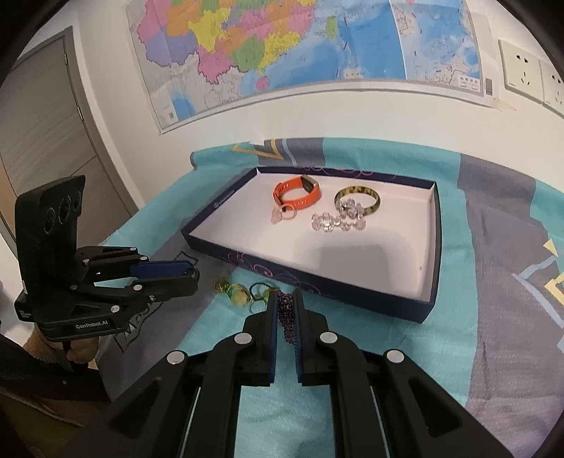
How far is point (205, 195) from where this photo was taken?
410 mm

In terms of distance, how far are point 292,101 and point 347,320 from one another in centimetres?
39.3

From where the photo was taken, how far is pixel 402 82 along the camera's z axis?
9.01 inches

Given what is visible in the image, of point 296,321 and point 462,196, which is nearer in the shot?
point 296,321

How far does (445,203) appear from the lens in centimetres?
22.7

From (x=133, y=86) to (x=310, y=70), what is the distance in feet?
2.42

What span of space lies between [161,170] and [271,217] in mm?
799

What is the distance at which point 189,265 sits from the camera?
182 millimetres

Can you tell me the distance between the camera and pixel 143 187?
3.541 ft

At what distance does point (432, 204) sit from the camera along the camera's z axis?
0.722 ft

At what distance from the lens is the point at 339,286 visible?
0.528 feet

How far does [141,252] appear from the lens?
0.32 m

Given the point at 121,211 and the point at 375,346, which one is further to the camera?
the point at 121,211

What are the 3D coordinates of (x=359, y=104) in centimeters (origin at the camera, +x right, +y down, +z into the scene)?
(13.0, -23.8, 29.8)

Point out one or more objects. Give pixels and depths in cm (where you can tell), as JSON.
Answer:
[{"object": "box", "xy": [317, 282], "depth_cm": 17.3}, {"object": "purple woven bracelet", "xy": [287, 317]}]

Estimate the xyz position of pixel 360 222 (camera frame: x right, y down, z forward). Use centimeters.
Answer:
(8.7, -2.4, 23.2)

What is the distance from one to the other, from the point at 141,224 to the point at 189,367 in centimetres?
44.3

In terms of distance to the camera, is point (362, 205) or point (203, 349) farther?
point (362, 205)
